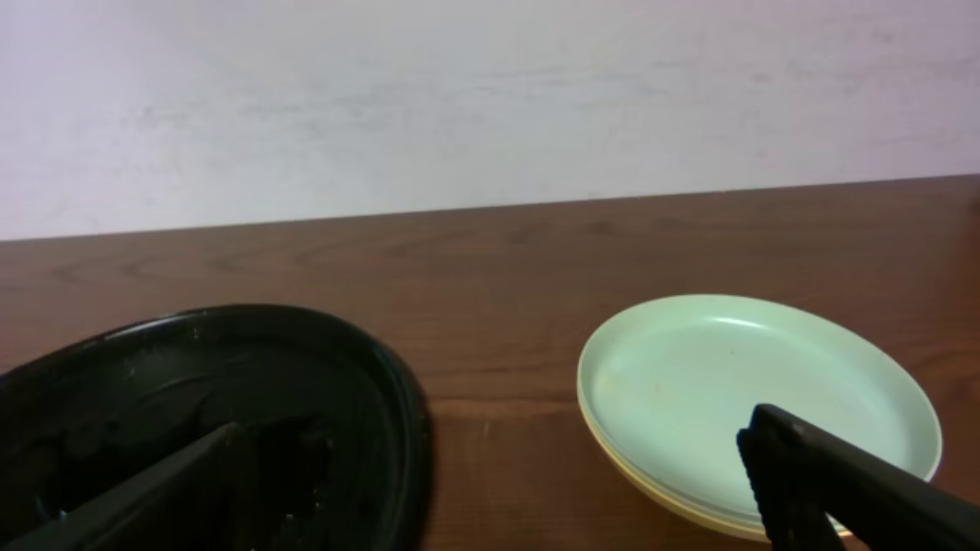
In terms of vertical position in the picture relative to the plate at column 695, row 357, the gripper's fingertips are further down.
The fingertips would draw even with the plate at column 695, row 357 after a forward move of 21.2 cm.
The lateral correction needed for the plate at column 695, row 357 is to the right.
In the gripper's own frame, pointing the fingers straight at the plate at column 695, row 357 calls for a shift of 14.2 cm right and 12.1 cm down.
